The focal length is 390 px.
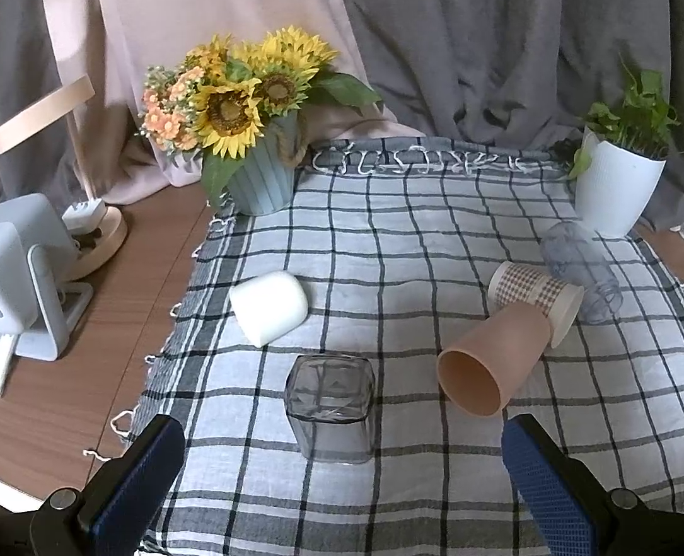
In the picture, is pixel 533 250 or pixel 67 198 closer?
pixel 533 250

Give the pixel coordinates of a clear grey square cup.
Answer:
[330, 407]

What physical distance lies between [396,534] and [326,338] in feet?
0.712

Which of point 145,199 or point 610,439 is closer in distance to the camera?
point 610,439

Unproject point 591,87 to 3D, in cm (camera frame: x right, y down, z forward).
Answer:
(43.8, -34.8, 52.2)

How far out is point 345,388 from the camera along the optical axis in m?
0.270

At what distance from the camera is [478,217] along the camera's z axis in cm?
55.4

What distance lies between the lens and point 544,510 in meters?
0.074

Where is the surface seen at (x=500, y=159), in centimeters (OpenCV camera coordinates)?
(28.5, -22.0, 64.0)

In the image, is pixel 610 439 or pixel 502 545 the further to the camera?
pixel 610 439

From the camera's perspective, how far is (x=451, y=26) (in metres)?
0.488

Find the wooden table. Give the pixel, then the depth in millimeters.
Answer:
(107, 359), 412 millimeters

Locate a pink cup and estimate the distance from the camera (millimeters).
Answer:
(492, 360), 293 millimeters

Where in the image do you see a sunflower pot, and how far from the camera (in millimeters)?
(261, 175), 537 millimeters

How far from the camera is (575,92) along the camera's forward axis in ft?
1.818

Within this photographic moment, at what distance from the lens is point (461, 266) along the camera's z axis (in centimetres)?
47.9

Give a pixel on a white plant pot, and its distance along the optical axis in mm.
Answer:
(615, 187), 456 mm

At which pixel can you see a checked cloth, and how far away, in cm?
[410, 232], 53.6 cm

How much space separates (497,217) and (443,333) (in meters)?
0.250

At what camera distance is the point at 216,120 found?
41.5 cm

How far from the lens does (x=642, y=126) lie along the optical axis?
41.1 centimetres

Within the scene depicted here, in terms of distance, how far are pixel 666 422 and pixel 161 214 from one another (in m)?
0.811

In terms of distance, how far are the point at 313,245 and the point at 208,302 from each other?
161 millimetres
